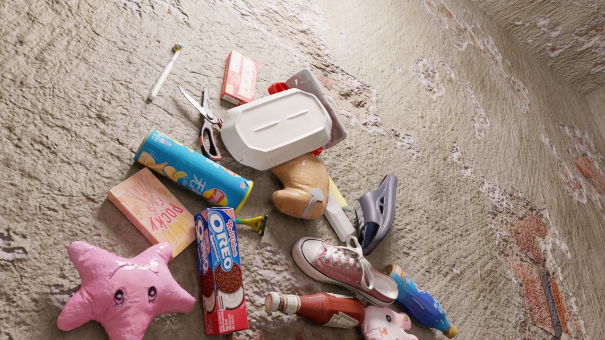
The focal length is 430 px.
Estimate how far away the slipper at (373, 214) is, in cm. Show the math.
Edges: (393, 174), (364, 255)
Real size across the view ≈ 20.3 cm
Apparent size = √((393 − 364)² + (255 − 174)²) = 86 px
Depth = focal length × real size ÷ apparent size = 430 × 20.3 ÷ 86 = 101.5 cm
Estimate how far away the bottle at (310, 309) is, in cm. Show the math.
Edges: (265, 299), (364, 316)
Real size across the view ≈ 19.1 cm
Apparent size = √((364 − 265)² + (316 − 299)²) = 100 px
Depth = focal length × real size ÷ apparent size = 430 × 19.1 ÷ 100 = 82.1 cm
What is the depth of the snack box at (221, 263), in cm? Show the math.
Edges: (211, 207), (227, 333)
Real size across the view ≈ 21.5 cm
Apparent size = √((227 − 211)² + (333 − 207)²) = 127 px
Depth = focal length × real size ÷ apparent size = 430 × 21.5 ÷ 127 = 72.8 cm
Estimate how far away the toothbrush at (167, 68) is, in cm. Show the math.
Edges: (180, 42), (151, 100)
Real size across the view ≈ 14.1 cm
Apparent size = √((180 − 151)² + (100 − 42)²) = 65 px
Depth = focal length × real size ÷ apparent size = 430 × 14.1 ÷ 65 = 93.3 cm
